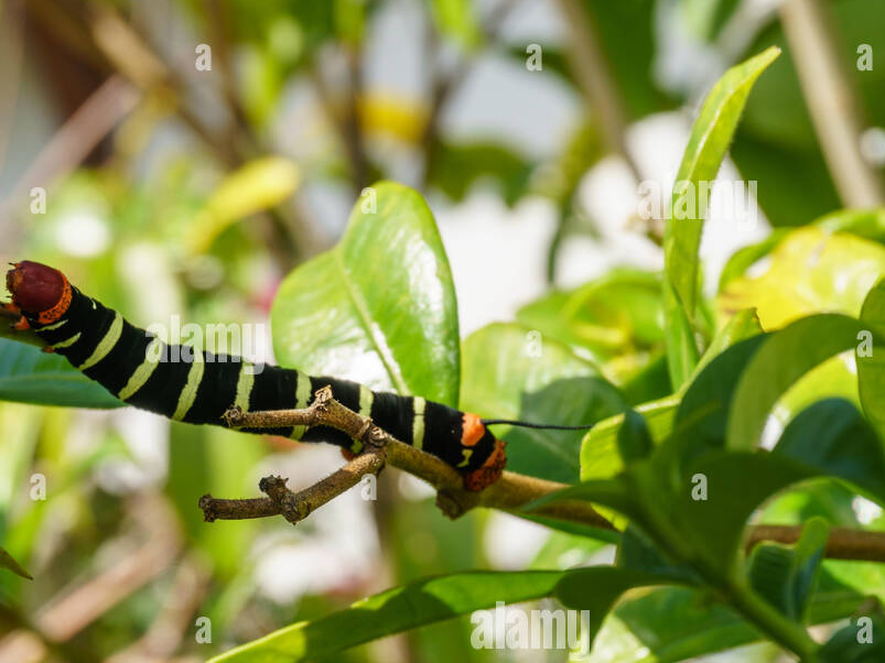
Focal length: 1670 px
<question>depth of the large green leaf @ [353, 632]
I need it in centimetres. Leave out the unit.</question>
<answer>36.7</answer>
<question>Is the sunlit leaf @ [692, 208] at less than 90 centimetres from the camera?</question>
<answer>Yes</answer>
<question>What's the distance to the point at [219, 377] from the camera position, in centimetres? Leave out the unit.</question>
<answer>37.1</answer>
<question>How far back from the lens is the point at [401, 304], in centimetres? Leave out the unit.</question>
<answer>39.9</answer>
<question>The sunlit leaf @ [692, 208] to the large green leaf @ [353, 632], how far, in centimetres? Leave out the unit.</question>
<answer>12.3</answer>
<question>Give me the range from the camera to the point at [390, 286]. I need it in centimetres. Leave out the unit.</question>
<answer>40.2</answer>
